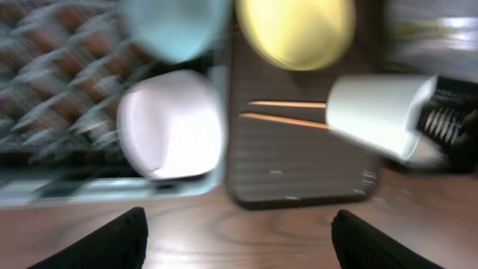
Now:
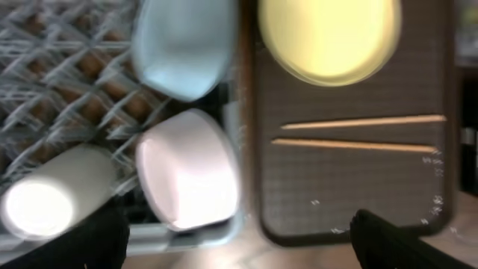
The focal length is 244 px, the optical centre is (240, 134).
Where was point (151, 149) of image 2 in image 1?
[144, 99]
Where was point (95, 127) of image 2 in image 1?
[69, 82]
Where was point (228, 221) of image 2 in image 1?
[207, 173]
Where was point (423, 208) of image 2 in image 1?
[355, 180]
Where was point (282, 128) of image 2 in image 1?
[251, 103]
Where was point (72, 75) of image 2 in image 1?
[48, 26]
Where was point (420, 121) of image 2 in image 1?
hidden
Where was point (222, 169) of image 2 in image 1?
[210, 121]
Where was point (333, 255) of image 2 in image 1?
[286, 218]
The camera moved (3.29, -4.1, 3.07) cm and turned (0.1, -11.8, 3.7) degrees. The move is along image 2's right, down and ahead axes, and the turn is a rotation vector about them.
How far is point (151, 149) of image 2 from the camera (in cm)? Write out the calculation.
In image 1: (144, 99)
Lens distortion: small
With the camera's turn undone = (144, 99) rotated by (-0.1, 11.8, -3.7) degrees = (196, 106)
Shift in x = 196 - 151 = 45 px
Pixels from centre = 196 - 240 = -44 px
Depth = (focal length · move right - pixels from centre · move ahead) / shift = (244 · 3.29 - (-44) · 3.07) / 45 = (802.76 - (-135.08)) / 45 = 937.84 / 45 = 20.8 cm
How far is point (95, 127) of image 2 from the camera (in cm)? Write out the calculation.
In image 1: (69, 82)
Lens distortion: small
With the camera's turn undone = (69, 82) rotated by (-0.1, 11.8, -3.7) degrees = (133, 97)
Shift in x = 133 - 95 = 38 px
Pixels from centre = 133 - 240 = -107 px
Depth = (focal length · move right - pixels from centre · move ahead) / shift = (244 · 3.29 - (-107) · 3.07) / 38 = (802.76 - (-328.49)) / 38 = 1131.25 / 38 = 29.8 cm
